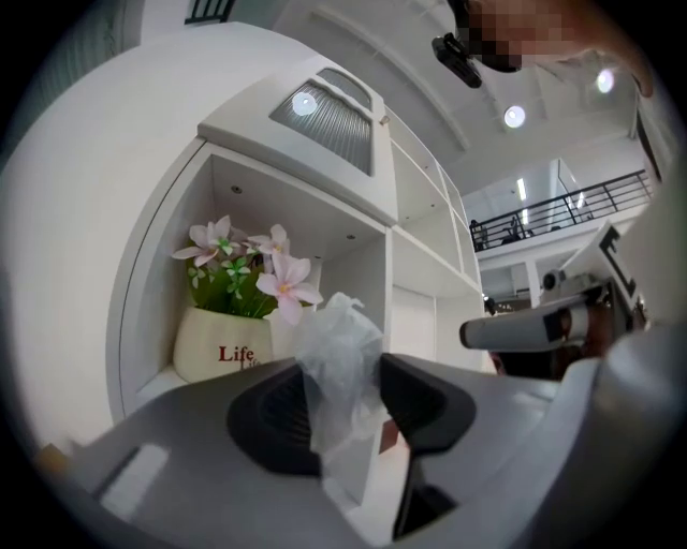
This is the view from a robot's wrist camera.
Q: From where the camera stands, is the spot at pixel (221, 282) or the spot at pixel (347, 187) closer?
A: Of the spot at pixel (221, 282) and the spot at pixel (347, 187), the one in front from the camera's view is the spot at pixel (221, 282).
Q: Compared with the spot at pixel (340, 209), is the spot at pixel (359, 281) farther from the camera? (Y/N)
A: Y
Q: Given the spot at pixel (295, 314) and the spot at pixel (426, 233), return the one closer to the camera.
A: The nearer to the camera, of the spot at pixel (295, 314) and the spot at pixel (426, 233), is the spot at pixel (295, 314).
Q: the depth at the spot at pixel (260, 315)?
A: From where the picture was taken, the spot at pixel (260, 315) is about 7.4 inches away.
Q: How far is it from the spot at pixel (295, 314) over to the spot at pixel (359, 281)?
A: The estimated distance from the spot at pixel (359, 281) to the spot at pixel (295, 314) is 6.2 inches.
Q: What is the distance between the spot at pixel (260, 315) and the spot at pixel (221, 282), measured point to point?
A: The real-world distance between the spot at pixel (260, 315) and the spot at pixel (221, 282) is approximately 2.8 inches.
